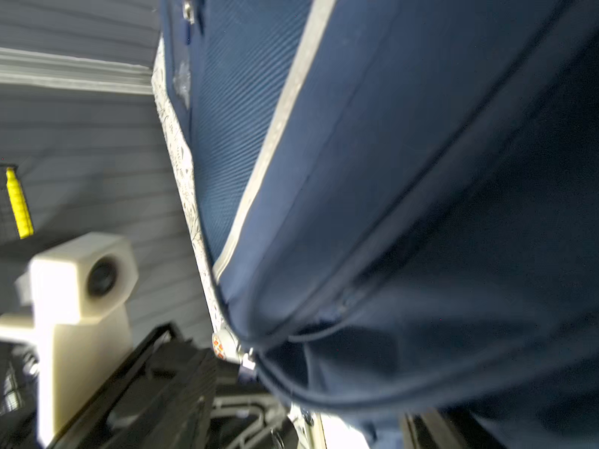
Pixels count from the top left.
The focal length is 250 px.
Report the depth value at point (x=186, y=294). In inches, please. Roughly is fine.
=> 27 in
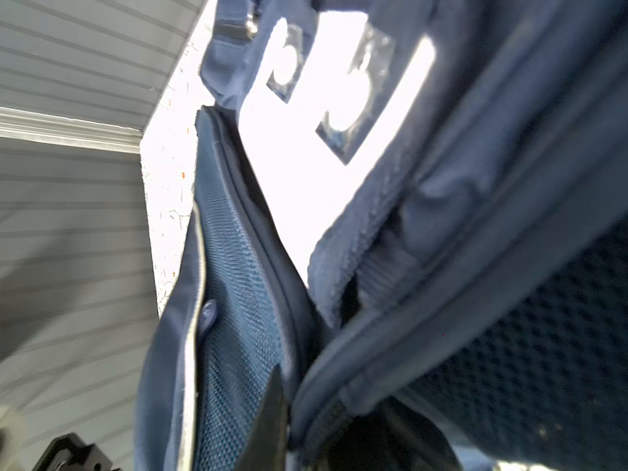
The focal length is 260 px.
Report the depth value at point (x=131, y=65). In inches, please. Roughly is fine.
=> 20 in
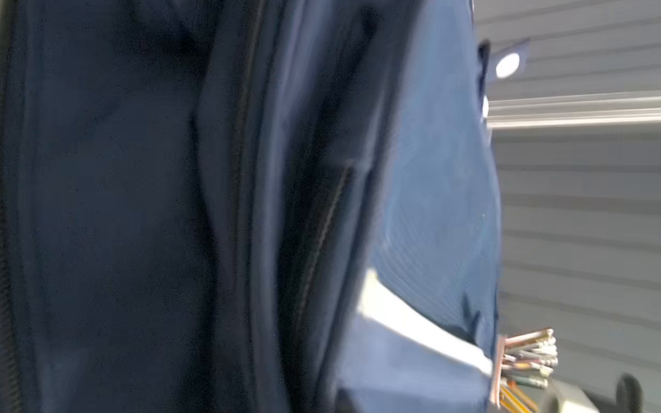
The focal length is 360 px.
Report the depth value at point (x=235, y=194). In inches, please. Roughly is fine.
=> 3 in
